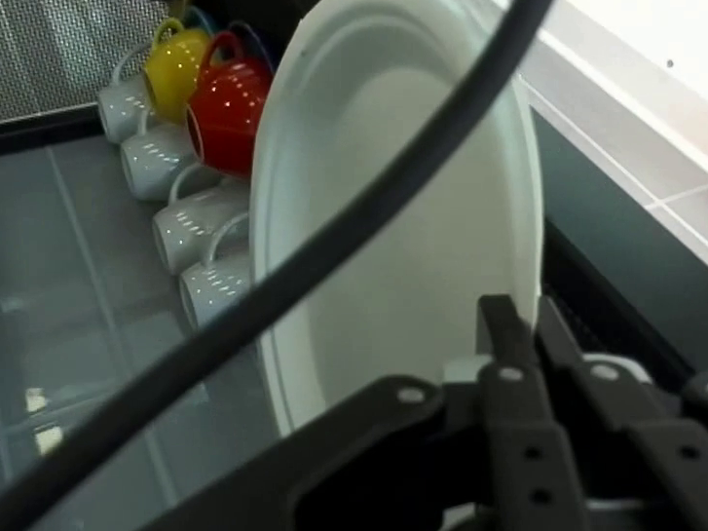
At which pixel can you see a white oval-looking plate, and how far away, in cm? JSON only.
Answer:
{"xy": [436, 263], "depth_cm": 21.1}

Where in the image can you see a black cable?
(389, 205)

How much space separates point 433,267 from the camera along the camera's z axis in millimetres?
212

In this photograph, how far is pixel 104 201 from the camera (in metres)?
0.757

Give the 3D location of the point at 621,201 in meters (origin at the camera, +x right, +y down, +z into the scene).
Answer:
(0.115, -0.028, 0.299)

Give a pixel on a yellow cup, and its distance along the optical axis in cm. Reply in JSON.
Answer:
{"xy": [173, 73], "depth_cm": 61.8}

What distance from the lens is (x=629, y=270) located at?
27.1cm

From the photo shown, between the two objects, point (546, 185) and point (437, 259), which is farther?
point (546, 185)

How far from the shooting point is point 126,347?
25.14 inches

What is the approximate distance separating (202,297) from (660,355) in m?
0.412

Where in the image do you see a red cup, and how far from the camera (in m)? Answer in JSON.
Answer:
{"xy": [229, 115], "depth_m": 0.505}

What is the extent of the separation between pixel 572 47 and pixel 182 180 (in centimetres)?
67.8

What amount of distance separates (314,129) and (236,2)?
13.72 inches

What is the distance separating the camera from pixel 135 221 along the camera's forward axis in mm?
735

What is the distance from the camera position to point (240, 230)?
23.66 inches

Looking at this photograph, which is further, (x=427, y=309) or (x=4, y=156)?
(x=4, y=156)

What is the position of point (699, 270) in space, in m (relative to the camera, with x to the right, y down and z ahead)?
(0.135, 0.002, 0.272)

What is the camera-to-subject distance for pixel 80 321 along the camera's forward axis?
65.7 cm

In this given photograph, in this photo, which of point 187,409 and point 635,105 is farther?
point 635,105

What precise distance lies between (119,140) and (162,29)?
0.156 meters

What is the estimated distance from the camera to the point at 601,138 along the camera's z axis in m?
0.919
